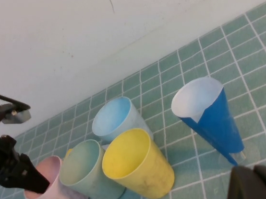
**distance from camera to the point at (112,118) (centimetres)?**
47.9 centimetres

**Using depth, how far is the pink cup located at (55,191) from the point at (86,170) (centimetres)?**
5.2 centimetres

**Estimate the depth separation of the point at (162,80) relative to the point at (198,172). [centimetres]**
17.4 centimetres

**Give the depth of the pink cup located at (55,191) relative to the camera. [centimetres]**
41.4 centimetres

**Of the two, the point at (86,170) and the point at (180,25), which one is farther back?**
the point at (180,25)

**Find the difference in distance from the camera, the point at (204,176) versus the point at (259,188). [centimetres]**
27.5 centimetres

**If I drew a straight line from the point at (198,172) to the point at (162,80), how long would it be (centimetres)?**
22.0 centimetres

